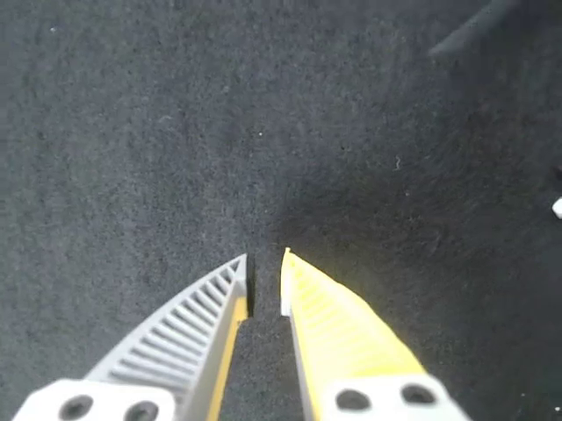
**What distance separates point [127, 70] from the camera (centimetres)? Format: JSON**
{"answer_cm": 12.9}

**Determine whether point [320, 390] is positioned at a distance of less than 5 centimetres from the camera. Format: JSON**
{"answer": false}

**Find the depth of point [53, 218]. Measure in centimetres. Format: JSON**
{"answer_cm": 13.9}

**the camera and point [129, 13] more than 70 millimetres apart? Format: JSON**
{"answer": true}

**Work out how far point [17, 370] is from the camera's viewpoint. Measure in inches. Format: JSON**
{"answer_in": 6.0}

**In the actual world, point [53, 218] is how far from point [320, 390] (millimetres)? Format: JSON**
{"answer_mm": 110}

